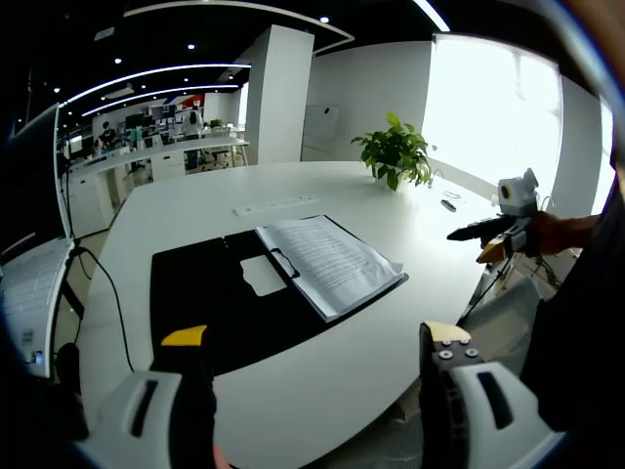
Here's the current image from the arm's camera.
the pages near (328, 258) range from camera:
0.42 m
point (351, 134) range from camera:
2.92 m
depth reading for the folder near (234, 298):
0.32 m
